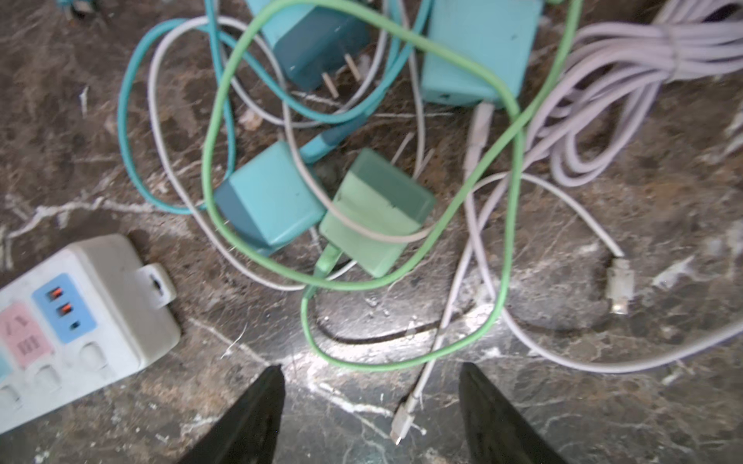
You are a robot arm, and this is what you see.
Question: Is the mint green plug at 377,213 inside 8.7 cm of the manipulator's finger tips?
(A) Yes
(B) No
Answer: A

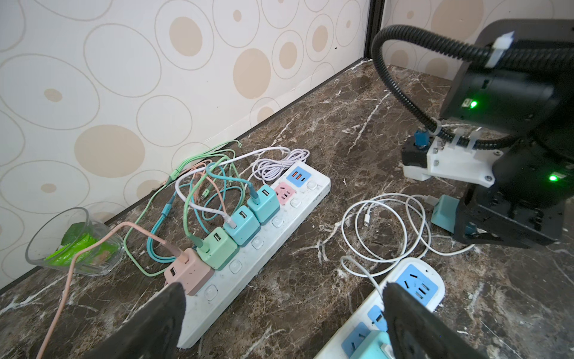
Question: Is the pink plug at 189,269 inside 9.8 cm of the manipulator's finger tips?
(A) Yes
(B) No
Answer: B

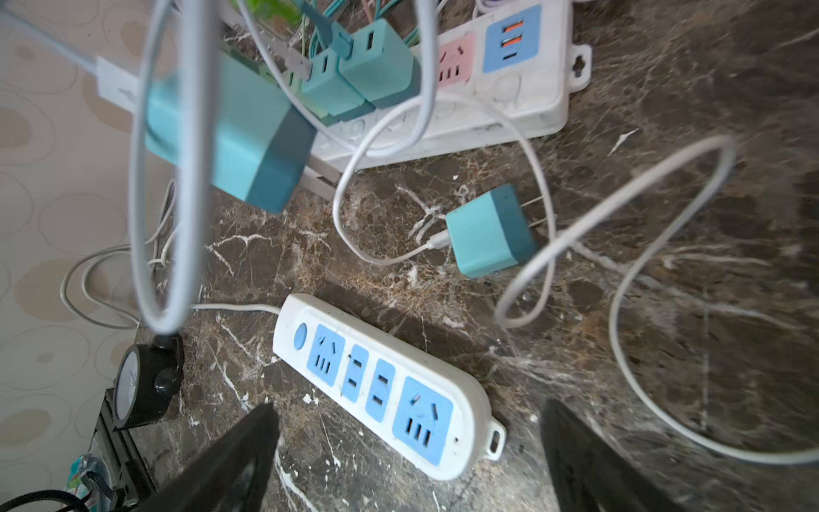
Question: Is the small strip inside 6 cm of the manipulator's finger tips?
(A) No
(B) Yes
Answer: A

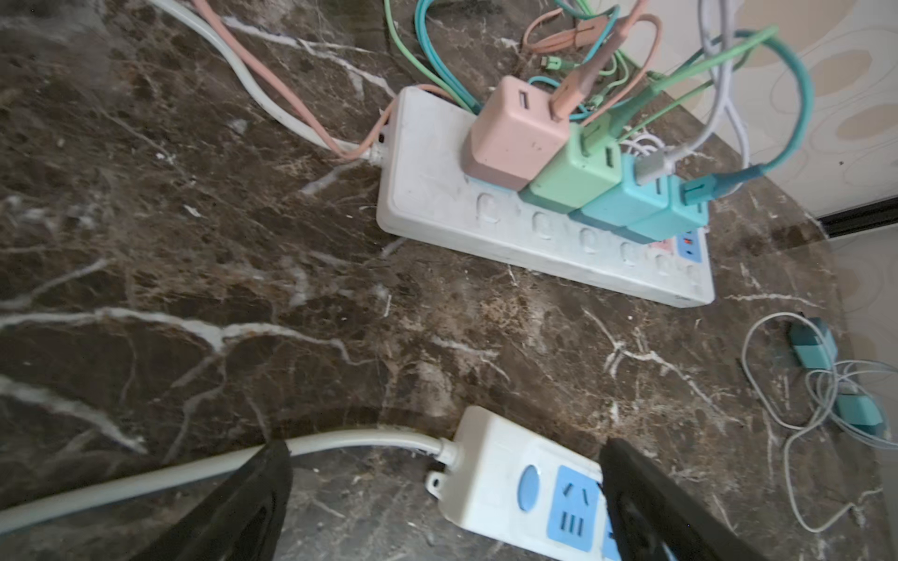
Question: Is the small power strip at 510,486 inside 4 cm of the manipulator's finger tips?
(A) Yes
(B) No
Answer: B

